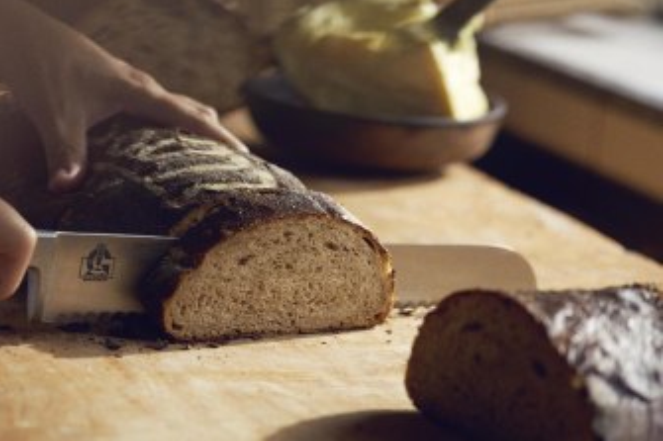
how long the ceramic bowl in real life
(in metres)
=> 0.14 m.
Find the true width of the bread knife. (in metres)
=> 0.04 m.
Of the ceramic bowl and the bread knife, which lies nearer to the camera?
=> The bread knife.
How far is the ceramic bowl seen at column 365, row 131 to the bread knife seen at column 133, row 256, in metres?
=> 0.30 m.
